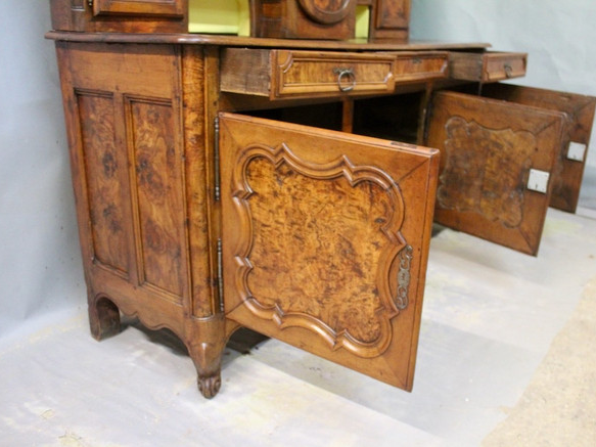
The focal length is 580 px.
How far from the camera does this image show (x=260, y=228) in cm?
134

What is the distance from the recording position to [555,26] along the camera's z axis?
3.08 metres

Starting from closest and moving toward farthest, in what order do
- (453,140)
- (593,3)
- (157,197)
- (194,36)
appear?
(194,36) < (157,197) < (453,140) < (593,3)

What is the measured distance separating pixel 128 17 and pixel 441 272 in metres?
1.53

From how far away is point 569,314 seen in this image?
2044mm

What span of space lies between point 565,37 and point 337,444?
2638 millimetres

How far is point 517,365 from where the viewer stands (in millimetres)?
1739

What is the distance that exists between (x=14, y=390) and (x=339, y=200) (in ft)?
3.47

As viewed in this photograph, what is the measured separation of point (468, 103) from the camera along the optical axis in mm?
2136

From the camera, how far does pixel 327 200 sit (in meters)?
1.21

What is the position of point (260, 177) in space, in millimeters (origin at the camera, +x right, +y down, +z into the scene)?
(-86, -104, 1304)

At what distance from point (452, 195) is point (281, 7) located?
3.21ft

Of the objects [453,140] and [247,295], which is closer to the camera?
[247,295]

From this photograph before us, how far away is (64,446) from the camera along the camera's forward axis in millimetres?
1365

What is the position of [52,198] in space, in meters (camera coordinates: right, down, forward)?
(-0.80, -0.08, 1.88)

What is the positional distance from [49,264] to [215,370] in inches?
29.9

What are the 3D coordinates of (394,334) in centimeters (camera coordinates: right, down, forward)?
(20, 23, 120)

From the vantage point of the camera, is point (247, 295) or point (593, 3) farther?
point (593, 3)

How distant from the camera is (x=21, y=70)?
1.72m

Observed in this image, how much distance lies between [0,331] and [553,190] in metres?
2.28

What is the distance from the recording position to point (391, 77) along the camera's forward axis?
1.62 meters

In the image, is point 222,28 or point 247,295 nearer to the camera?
point 247,295

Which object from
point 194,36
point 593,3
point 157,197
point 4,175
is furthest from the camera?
point 593,3
